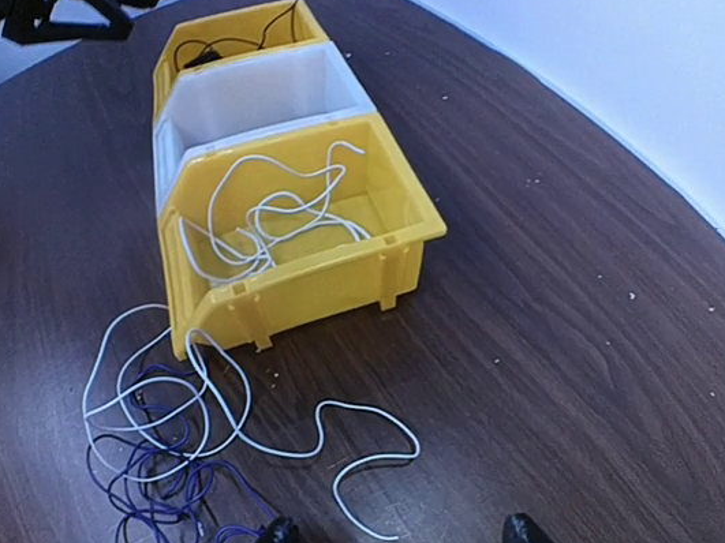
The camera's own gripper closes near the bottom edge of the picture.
L/R offset to the yellow plastic bin @ 328,274 from the tips, in cm?

3.9 cm left.

How far off is the yellow plastic bin @ 328,274 from whoever took this picture, in cm?

26.0 cm.

